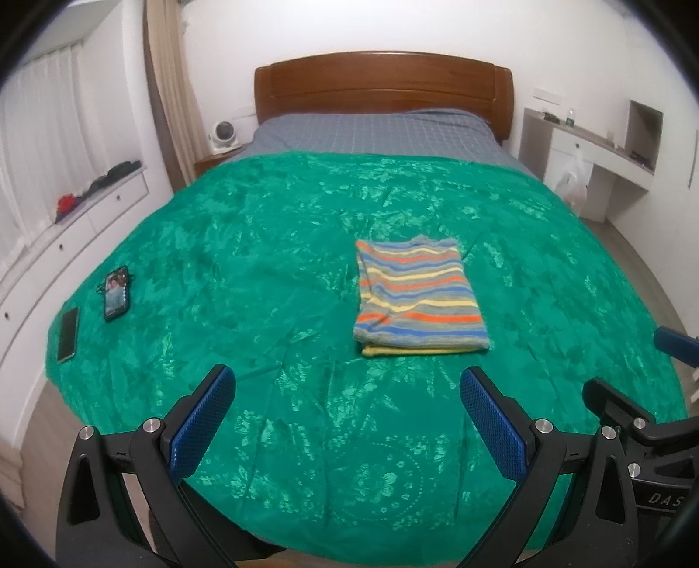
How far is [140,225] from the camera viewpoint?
0.73m

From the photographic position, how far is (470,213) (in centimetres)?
59.9

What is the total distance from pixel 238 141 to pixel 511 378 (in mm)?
2308

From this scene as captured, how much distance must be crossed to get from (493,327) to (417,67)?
1.72 m

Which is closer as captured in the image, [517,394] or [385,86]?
[517,394]

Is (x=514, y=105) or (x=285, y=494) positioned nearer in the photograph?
(x=285, y=494)

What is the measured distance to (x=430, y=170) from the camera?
84.6 cm

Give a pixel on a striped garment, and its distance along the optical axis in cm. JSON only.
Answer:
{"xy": [417, 295], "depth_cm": 37.5}

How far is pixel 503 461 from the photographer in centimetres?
6.2

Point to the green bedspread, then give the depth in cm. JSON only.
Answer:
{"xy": [262, 245], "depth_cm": 53.3}

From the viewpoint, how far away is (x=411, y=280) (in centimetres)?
40.6

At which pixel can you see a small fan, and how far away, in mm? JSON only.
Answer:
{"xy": [222, 131], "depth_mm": 1664}

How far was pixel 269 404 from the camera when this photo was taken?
289 millimetres

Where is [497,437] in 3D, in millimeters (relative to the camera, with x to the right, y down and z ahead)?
(51, 50, 69)

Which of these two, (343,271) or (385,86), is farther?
(385,86)

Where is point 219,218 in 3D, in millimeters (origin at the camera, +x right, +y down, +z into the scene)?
(-344, -190, 644)

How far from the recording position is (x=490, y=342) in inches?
13.04

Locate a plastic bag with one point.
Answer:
[572,184]

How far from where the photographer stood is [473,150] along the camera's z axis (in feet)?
3.51

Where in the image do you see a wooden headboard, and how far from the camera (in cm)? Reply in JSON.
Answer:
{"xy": [382, 85], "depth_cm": 134.1}

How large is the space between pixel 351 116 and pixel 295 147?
48.0 centimetres

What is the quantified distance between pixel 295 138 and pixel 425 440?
1.46 meters
